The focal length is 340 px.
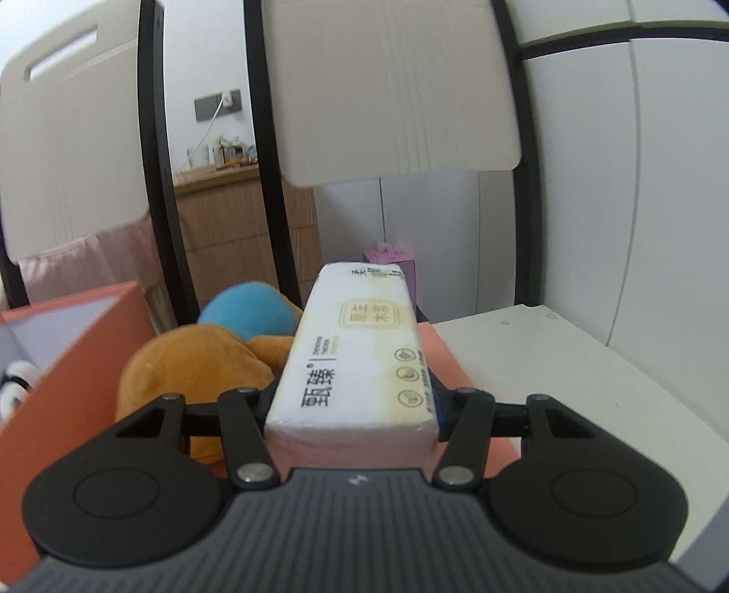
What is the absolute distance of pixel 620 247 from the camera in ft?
0.892

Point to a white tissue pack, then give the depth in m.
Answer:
(360, 351), 0.106 m

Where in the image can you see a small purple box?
[392, 257]

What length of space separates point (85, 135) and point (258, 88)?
0.227 meters

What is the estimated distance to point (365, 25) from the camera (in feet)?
0.941

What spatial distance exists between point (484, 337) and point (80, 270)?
723 mm

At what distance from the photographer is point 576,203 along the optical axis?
0.328 metres

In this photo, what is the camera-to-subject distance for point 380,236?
4.251 feet

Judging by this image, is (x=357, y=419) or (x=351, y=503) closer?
(x=351, y=503)

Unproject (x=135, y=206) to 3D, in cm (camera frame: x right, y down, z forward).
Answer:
(-24.9, -10.1, 31.9)

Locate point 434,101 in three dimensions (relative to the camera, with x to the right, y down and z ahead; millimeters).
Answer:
(89, -216, 327)

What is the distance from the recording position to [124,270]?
27.54 inches

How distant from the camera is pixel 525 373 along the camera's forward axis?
292 millimetres

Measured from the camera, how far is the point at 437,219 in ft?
2.598

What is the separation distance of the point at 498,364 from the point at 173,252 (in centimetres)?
36.3

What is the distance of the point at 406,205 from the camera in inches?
40.05

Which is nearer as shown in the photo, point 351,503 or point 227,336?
point 351,503

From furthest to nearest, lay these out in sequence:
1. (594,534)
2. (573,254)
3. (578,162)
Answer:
(573,254)
(578,162)
(594,534)

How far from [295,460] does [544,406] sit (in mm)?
67
